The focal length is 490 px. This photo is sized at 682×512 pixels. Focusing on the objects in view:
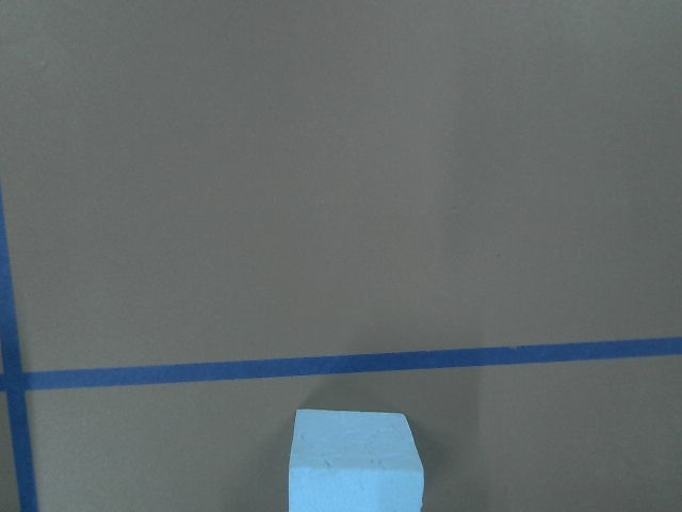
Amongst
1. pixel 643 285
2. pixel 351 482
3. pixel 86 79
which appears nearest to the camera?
pixel 351 482

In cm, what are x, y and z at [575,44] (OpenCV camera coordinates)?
(12.2, -11.1, 25.6)

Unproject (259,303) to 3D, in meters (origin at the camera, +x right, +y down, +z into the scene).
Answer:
(-0.043, 0.024, 0.262)

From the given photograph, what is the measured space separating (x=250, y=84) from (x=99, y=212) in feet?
0.333

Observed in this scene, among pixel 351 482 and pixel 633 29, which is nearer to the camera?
pixel 351 482

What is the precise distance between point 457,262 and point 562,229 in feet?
0.193

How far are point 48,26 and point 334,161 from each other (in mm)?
156

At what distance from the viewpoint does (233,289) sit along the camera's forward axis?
10.27 inches

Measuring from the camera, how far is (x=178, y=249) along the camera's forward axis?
0.845ft

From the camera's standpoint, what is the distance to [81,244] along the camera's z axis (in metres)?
0.255

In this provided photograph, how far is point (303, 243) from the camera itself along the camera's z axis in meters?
0.260

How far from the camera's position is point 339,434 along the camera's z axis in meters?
0.241

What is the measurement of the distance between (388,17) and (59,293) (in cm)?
22.1

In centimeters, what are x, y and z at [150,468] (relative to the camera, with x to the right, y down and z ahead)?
(-10.4, 11.5, 26.9)

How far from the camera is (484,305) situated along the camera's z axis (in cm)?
26.7

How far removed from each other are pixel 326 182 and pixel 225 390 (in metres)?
0.124

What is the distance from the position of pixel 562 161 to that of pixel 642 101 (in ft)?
0.172

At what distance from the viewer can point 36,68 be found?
24.6 centimetres

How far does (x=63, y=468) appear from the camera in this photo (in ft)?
0.876

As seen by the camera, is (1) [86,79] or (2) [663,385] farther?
(2) [663,385]

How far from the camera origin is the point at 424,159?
0.258 meters

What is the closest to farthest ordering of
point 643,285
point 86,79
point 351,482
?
1. point 351,482
2. point 86,79
3. point 643,285
